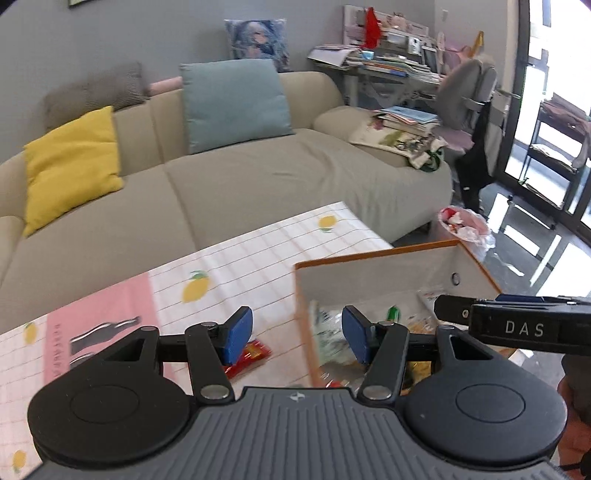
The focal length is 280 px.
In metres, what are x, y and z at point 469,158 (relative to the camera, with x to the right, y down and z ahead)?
(0.759, -0.400, 1.005)

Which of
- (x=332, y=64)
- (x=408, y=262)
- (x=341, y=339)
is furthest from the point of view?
(x=332, y=64)

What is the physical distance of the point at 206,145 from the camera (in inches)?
38.47

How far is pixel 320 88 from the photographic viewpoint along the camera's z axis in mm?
1238

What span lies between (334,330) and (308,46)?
151.8cm

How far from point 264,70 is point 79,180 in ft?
2.83

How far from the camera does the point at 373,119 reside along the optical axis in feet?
3.51

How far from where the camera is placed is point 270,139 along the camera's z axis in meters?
1.03

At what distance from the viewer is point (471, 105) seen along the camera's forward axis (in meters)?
0.91

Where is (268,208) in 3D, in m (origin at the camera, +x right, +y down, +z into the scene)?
(-0.073, -0.100, 0.678)

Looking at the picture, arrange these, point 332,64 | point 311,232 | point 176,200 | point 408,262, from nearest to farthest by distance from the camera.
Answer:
point 408,262
point 311,232
point 176,200
point 332,64

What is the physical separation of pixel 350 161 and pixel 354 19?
3.729ft

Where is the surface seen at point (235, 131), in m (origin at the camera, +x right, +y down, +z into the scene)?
(-0.246, -0.458, 0.992)

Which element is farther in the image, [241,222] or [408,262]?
[241,222]

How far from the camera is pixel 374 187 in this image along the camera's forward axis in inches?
32.19

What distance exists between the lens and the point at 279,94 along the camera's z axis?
103.7cm

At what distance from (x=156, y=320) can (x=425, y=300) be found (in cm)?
47.4

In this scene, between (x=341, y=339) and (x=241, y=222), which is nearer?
(x=341, y=339)

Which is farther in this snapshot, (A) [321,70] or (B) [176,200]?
(A) [321,70]

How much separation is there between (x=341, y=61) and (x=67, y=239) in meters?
1.37

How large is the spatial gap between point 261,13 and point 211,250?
126.9 centimetres

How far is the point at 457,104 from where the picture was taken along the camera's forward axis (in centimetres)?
94.6

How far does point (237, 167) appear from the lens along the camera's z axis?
846 millimetres
